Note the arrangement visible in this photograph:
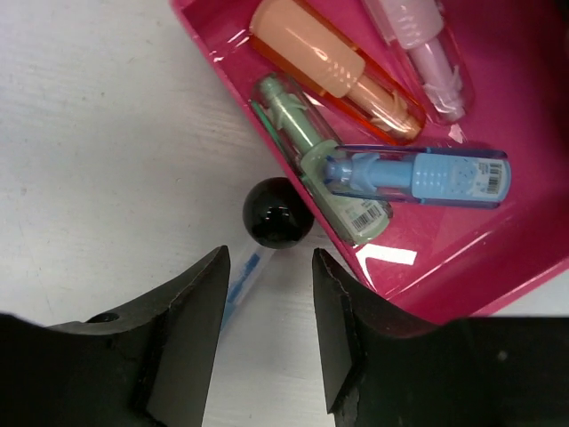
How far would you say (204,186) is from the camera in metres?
0.169

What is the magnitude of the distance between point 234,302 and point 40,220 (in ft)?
0.332

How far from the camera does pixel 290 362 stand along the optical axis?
0.188 m

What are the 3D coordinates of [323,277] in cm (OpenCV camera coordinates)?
(1.2, 1.9, 11.3)

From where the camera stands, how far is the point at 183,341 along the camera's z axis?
83 mm

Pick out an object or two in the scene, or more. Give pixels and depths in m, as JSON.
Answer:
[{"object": "orange pen", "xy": [338, 71], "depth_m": 0.143}, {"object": "green pen", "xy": [320, 165], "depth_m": 0.149}, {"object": "blue pen", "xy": [427, 176], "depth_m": 0.144}, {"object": "pink pen", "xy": [418, 44], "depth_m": 0.142}]

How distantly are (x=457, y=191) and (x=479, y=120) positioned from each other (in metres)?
0.042

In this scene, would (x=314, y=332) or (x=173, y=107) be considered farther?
(x=314, y=332)

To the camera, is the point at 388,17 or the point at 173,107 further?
the point at 173,107

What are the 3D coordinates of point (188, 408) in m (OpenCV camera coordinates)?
(-0.025, 0.049, 0.089)

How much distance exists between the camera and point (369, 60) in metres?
0.145

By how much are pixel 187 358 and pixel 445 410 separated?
66 millimetres

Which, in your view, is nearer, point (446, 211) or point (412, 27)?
point (412, 27)

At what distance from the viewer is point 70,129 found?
0.159 metres

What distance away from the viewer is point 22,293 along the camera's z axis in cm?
17.0

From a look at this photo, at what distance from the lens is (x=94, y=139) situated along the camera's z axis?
0.529ft

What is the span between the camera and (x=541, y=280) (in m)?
0.145

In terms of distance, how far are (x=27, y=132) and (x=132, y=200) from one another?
0.180 ft
